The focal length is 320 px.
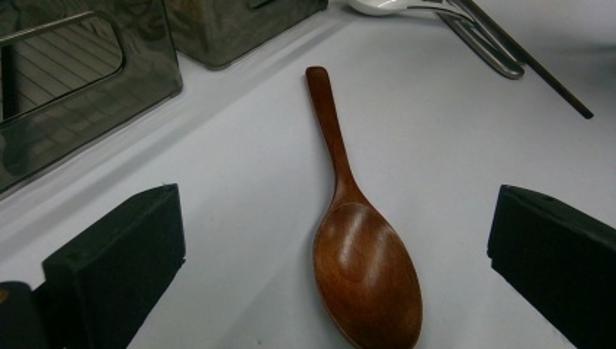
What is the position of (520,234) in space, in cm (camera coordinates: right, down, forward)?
(5.1, 1.4, 7.5)

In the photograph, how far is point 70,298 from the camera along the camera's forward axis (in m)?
0.052

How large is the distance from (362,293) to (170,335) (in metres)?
0.075

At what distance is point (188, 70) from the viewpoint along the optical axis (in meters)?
0.221

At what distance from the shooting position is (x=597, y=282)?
61 millimetres

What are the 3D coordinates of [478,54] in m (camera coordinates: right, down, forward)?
(0.145, -0.102, 0.267)

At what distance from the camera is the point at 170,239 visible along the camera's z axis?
78 millimetres

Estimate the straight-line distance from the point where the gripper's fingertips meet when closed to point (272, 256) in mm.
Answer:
49

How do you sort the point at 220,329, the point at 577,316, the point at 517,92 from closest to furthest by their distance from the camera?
1. the point at 577,316
2. the point at 220,329
3. the point at 517,92

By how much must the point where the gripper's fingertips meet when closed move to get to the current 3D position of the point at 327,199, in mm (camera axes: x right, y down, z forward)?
(0, 6, 51)

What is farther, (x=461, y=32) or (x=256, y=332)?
(x=461, y=32)

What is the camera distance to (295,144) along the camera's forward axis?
18.6 centimetres

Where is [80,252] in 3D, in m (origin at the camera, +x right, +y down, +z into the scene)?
(-0.041, 0.014, 0.056)

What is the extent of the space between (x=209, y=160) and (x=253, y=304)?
0.082 metres

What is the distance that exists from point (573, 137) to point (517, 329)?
151mm

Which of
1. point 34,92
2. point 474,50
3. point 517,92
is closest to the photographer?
point 34,92

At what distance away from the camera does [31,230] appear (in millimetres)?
140

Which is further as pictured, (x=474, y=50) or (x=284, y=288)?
(x=474, y=50)

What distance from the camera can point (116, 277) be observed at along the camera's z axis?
0.060 m

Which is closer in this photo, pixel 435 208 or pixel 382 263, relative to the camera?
pixel 382 263

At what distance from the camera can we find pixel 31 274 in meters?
0.129

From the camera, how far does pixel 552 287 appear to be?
6.7cm

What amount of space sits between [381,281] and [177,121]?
0.146 m

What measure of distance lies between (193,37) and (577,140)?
0.876ft

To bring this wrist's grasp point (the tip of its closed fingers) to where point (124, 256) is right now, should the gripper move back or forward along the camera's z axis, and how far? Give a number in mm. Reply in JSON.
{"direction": "back", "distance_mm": 51}

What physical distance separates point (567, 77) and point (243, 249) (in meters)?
0.292

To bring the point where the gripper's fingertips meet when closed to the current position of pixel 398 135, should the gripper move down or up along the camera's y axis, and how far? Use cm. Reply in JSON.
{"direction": "up", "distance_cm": 3.2}
